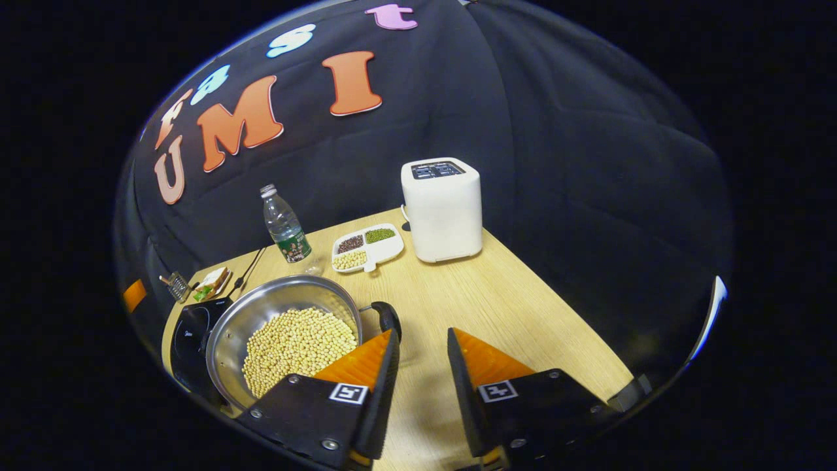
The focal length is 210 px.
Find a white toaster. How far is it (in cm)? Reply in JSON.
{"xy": [440, 182], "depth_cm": 26.1}
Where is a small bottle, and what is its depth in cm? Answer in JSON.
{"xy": [280, 218], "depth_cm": 27.8}
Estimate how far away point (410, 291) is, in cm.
29.0
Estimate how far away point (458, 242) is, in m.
0.30
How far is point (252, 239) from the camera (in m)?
0.53
